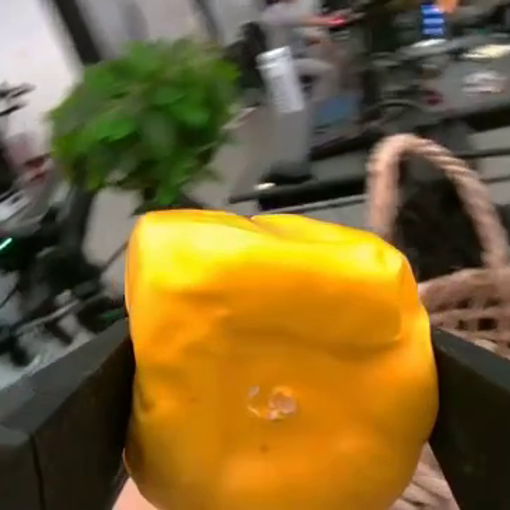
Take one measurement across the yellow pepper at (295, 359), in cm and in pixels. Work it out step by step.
Physical size: about 5.6 cm
Edges: (135, 359), (434, 359)
Apparent size = 434 - 135 = 299 px
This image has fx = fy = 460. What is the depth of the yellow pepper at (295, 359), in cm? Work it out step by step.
Distance = focal length * physical size / apparent size = 460 * 5.6 / 299 = 8.6 cm
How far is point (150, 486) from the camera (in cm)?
8.6
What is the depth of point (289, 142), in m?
1.162
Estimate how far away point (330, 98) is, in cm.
134.8
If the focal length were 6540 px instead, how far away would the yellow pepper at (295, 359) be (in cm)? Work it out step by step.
Distance = focal length * physical size / apparent size = 6540 * 5.6 / 299 = 122.5 cm
